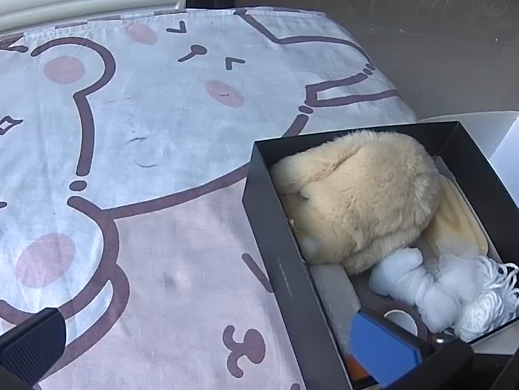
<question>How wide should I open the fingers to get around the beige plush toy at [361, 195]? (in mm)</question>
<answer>Around 89 millimeters</answer>
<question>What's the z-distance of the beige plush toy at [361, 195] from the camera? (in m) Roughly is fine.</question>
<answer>Around 0.27 meters</answer>
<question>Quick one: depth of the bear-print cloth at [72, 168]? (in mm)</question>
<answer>Around 360 millimeters</answer>
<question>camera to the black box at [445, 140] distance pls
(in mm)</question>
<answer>Around 347 millimeters</answer>
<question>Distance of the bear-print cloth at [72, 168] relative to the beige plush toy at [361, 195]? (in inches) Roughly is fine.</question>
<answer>Around 9 inches</answer>
